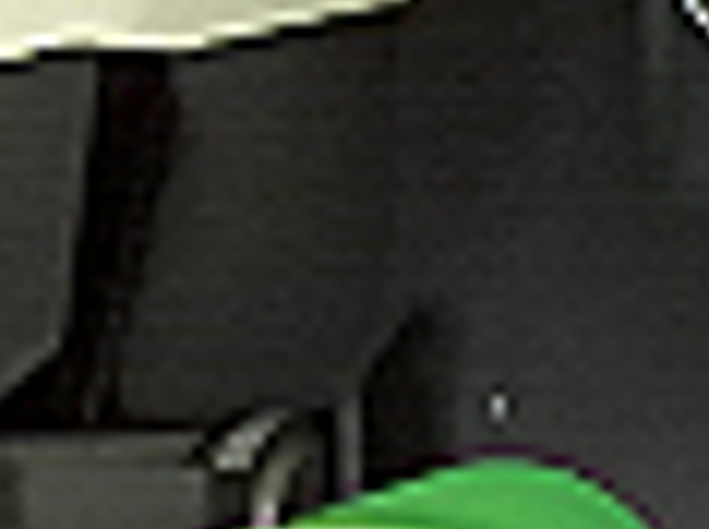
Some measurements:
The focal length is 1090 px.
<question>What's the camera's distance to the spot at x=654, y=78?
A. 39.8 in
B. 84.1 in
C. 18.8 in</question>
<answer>C. 18.8 in</answer>
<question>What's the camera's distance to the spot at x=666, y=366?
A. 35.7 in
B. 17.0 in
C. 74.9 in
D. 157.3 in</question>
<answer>B. 17.0 in</answer>
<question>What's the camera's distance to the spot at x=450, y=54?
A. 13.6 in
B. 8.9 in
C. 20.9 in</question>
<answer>C. 20.9 in</answer>
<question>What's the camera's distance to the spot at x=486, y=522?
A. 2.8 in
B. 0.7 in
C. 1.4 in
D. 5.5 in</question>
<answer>D. 5.5 in</answer>
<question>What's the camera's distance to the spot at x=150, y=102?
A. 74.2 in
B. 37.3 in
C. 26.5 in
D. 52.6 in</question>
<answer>C. 26.5 in</answer>
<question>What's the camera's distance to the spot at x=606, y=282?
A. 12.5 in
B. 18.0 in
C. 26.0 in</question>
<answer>B. 18.0 in</answer>
